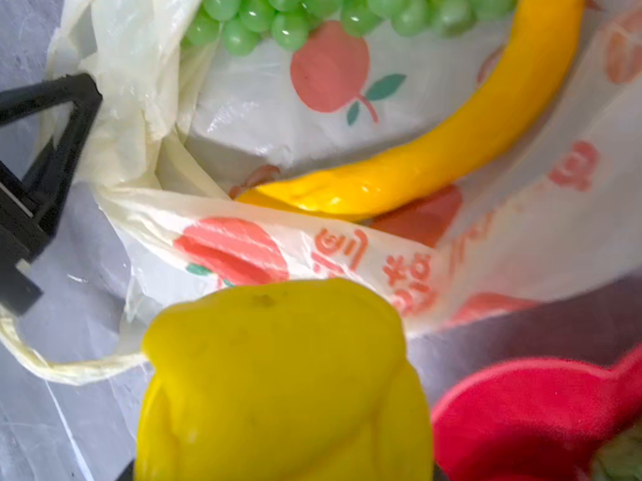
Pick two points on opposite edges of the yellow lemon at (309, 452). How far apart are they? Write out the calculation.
Actual span ≈ 5.3 cm
Opposite edges: (136, 452), (433, 452)
Span in the image = 433 − 136 = 297 px
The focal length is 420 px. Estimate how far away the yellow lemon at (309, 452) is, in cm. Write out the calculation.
Depth = focal length × actual span ÷ span in the image = 420 × 5.3 ÷ 297 = 7.5 cm
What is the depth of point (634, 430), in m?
0.16
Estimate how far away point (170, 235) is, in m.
0.21
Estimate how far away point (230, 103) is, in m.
0.24
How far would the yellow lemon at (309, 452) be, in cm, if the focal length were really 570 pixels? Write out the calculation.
Depth = focal length × actual span ÷ span in the image = 570 × 5.3 ÷ 297 = 10.2 cm
